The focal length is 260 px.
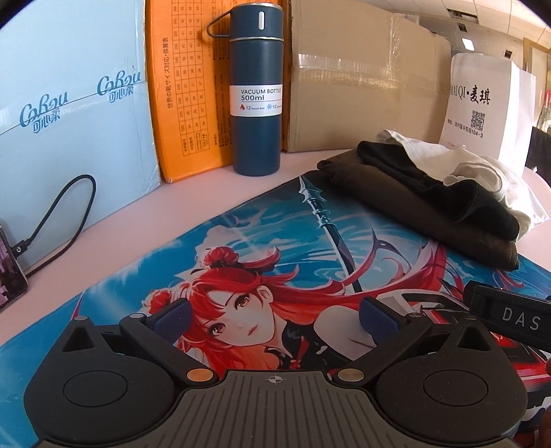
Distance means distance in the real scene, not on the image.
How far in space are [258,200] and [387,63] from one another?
0.36 m

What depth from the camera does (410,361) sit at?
0.06 metres

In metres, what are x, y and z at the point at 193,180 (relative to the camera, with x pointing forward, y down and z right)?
(0.322, -0.076, -0.110)

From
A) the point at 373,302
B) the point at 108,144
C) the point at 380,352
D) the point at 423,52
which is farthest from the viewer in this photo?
the point at 423,52

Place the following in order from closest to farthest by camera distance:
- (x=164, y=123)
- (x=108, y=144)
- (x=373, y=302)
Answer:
(x=373, y=302) → (x=108, y=144) → (x=164, y=123)

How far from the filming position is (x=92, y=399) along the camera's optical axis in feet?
0.14

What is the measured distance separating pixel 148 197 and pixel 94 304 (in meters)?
0.17

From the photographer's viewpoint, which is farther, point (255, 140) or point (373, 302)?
point (255, 140)

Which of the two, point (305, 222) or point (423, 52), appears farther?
point (423, 52)

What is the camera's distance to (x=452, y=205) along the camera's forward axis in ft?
0.60

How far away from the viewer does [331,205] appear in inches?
10.46

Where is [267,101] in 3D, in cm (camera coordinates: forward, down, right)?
(27.2, -16.0, -1.1)

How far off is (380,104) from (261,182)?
0.934 feet

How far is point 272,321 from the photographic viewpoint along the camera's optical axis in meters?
0.15

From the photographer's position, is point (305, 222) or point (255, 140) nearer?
point (305, 222)

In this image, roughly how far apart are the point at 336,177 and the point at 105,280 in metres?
0.25

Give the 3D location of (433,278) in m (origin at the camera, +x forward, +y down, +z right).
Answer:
(0.176, 0.033, 0.125)

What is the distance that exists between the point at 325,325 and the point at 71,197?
0.858 ft

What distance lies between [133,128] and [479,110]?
2.178ft

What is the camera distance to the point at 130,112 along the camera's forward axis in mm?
225

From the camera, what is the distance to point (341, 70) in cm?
33.7

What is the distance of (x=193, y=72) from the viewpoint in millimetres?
258

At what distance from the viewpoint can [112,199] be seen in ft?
0.81
